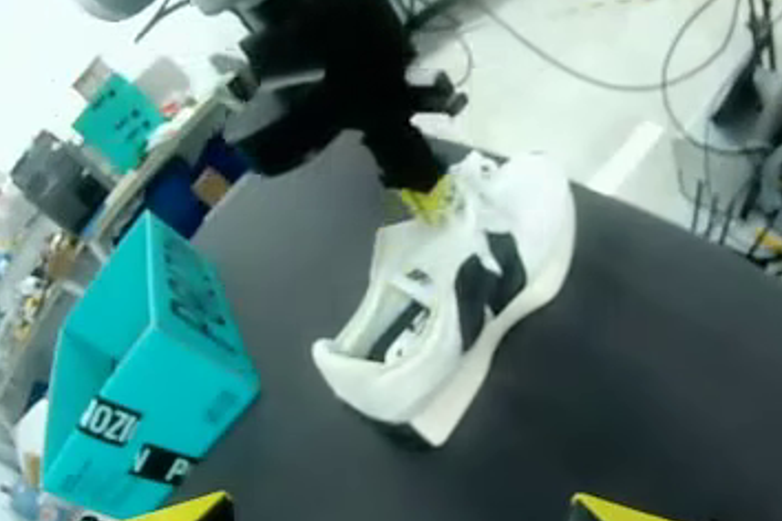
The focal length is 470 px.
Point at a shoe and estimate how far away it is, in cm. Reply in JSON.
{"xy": [453, 281], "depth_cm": 33.4}
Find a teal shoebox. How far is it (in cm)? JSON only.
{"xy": [153, 380], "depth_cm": 43.7}
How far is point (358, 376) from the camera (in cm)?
32.2
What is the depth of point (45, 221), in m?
2.395
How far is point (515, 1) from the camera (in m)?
2.619
